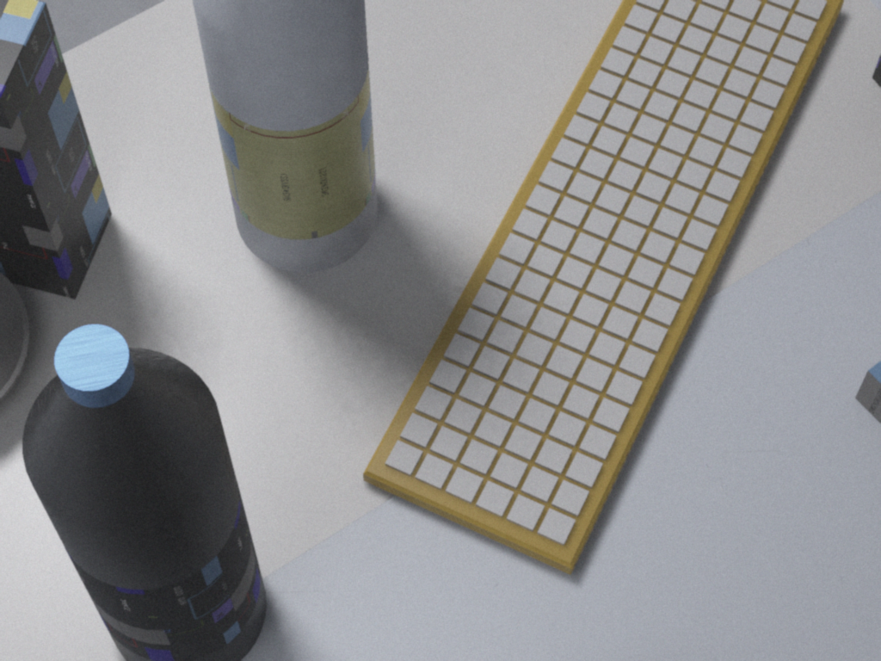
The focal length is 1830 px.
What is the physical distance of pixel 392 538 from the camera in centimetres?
103.4

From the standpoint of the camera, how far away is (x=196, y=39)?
1.192 metres

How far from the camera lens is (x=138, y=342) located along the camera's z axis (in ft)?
3.577

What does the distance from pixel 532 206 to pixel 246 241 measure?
175mm

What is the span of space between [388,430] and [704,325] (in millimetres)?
203

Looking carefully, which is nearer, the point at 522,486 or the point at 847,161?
the point at 522,486

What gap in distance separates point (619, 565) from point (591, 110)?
295 mm

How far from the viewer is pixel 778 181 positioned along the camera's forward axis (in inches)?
44.95

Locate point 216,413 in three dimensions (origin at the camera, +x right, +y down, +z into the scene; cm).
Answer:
(-9.9, 3.7, 81.1)

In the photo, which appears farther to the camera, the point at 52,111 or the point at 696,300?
the point at 696,300

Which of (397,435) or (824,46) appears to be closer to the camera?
(397,435)

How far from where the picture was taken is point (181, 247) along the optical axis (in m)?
1.120

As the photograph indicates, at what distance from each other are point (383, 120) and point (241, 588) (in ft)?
1.177

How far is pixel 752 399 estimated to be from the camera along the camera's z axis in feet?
3.520

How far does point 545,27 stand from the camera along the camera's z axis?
1.196 meters

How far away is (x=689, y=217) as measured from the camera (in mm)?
1113

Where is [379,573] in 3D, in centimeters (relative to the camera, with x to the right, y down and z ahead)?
(-3.4, 13.6, 102.4)
